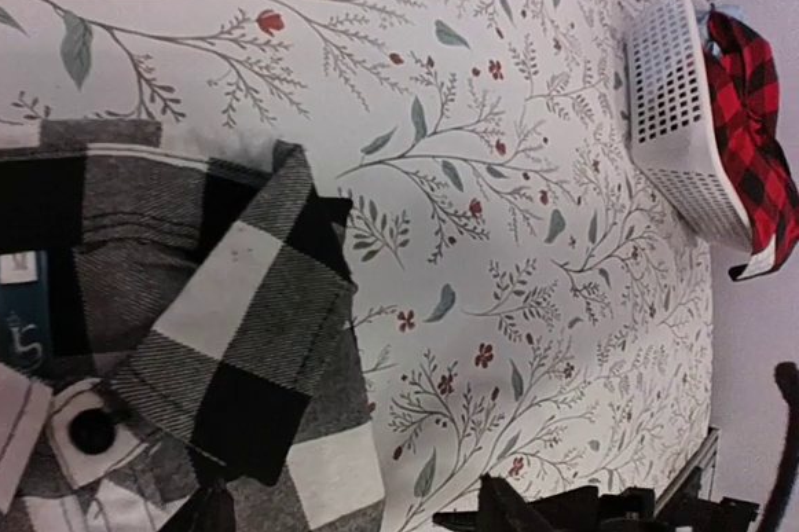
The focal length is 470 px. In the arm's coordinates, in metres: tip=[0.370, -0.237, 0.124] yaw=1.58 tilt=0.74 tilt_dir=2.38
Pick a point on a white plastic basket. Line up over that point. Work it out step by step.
White plastic basket: at (675, 151)
Where the gripper would land: (280, 448)
Error right in the picture ≈ 0.387 m
Error up in the picture ≈ 0.170 m
Picture right, in the arm's axes = (cos(yaw), sin(yaw)) = (cos(1.58), sin(1.58)) = (-0.009, 1.000)
Picture up, in the arm's axes = (-sin(yaw), cos(yaw)) = (-1.000, -0.009)
Move = error right · picture right + error up · picture up = 0.387 · (-0.009, 1.000) + 0.170 · (-1.000, -0.009) = (-0.173, 0.385) m
Target = tip + move = (0.370, -0.237) + (-0.173, 0.385) = (0.197, 0.148) m
Distance to move = √((-0.173)² + 0.385²) = 0.422 m
Lined up to begin with (within 0.02 m)? 0.422 ≥ 0.02, so no
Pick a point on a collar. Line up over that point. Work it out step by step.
Collar: at (271, 289)
Where the gripper would land: (280, 448)
Error right in the picture ≈ -0.003 m
Error up in the picture ≈ 0.047 m
Picture right, in the arm's axes = (cos(yaw), sin(yaw)) = (cos(1.58), sin(1.58)) = (-0.009, 1.000)
Picture up, in the arm's axes = (-sin(yaw), cos(yaw)) = (-1.000, -0.009)
Move = error right · picture right + error up · picture up = -0.003 · (-0.009, 1.000) + 0.047 · (-1.000, -0.009) = (-0.047, -0.003) m
Target = tip + move = (0.370, -0.237) + (-0.047, -0.003) = (0.323, -0.240) m
Distance to move = √((-0.047)² + (-0.003)²) = 0.047 m
Lined up to begin with (within 0.02 m)? 0.047 ≥ 0.02, so no
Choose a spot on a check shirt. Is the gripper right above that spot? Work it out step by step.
Check shirt: at (201, 290)
Where the gripper would land: (280, 448)
Error right in the picture ≈ -0.023 m
Error up in the picture ≈ 0.046 m
Picture right, in the arm's axes = (cos(yaw), sin(yaw)) = (cos(1.58), sin(1.58)) = (-0.009, 1.000)
Picture up, in the arm's axes = (-sin(yaw), cos(yaw)) = (-1.000, -0.009)
Move = error right · picture right + error up · picture up = -0.023 · (-0.009, 1.000) + 0.046 · (-1.000, -0.009) = (-0.046, -0.023) m
Target = tip + move = (0.370, -0.237) + (-0.046, -0.023) = (0.324, -0.260) m
Distance to move = √((-0.046)² + (-0.023)²) = 0.051 m
Lined up (within 0.02 m)? 0.051 ≥ 0.02, so no
